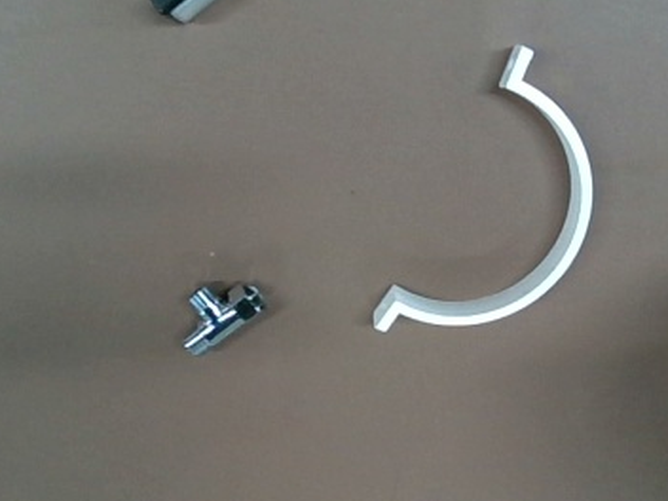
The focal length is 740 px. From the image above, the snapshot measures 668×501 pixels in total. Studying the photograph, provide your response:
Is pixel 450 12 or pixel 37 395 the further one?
pixel 37 395

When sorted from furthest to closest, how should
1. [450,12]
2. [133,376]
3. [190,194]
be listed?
[133,376] > [190,194] > [450,12]

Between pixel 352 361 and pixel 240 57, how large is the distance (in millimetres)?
209

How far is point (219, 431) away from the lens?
0.52m

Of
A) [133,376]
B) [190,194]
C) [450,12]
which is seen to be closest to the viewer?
[450,12]

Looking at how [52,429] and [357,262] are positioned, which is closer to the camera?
[357,262]

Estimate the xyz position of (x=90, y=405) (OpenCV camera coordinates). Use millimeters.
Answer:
(-170, 108, 513)

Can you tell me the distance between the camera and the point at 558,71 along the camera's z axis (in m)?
0.45

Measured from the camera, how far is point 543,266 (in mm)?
472

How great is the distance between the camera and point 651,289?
48.3 cm

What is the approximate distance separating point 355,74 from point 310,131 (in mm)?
44

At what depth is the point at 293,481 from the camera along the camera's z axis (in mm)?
526

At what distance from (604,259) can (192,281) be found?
0.890 ft

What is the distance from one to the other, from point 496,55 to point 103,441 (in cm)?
37.1

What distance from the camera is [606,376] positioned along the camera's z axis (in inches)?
19.70

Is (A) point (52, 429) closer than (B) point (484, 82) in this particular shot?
No

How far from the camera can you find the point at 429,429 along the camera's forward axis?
51.4cm

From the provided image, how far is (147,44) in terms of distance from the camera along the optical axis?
0.45 metres

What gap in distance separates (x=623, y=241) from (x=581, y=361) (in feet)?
0.29

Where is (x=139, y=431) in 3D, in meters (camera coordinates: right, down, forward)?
(-0.137, 0.129, 0.518)

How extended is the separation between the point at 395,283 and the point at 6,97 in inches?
10.52

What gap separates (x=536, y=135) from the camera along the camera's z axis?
0.46 meters

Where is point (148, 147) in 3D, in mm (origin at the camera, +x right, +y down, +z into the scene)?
(-114, -64, 465)
